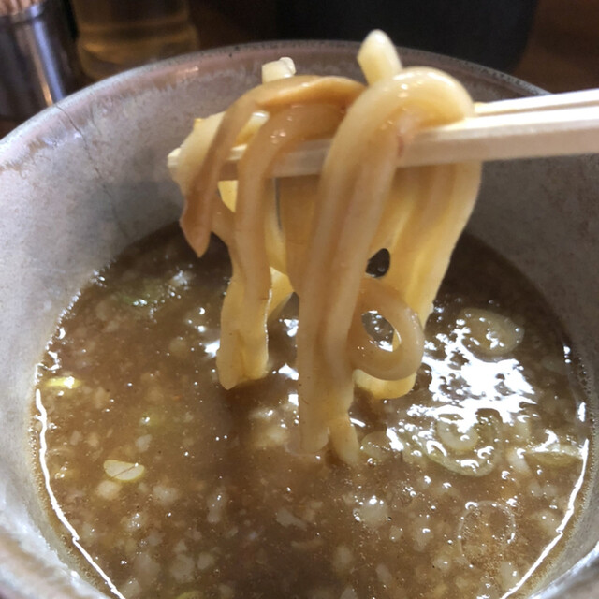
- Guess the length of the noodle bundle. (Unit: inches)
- 3.4 inches
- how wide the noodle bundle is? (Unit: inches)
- 2.2 inches
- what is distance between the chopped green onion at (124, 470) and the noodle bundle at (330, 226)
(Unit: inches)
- 3.2 inches
